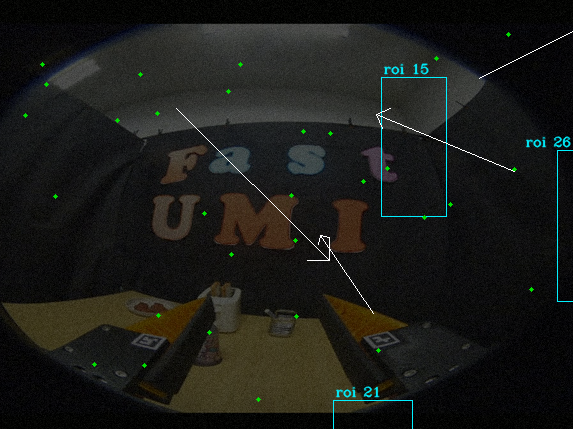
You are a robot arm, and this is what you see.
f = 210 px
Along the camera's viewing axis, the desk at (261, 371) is 0.386 meters out.
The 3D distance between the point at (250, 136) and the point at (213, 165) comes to 0.278 meters.
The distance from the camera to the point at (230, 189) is 1.011 meters.
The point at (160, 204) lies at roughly 1.002 meters from the camera.
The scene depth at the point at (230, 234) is 0.960 meters.
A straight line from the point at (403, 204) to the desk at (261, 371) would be 1.014 meters long.
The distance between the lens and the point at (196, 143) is 1.092 meters.
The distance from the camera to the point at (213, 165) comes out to 1.047 meters.
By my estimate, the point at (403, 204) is 0.954 meters from the camera.
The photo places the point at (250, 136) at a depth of 1.085 meters.
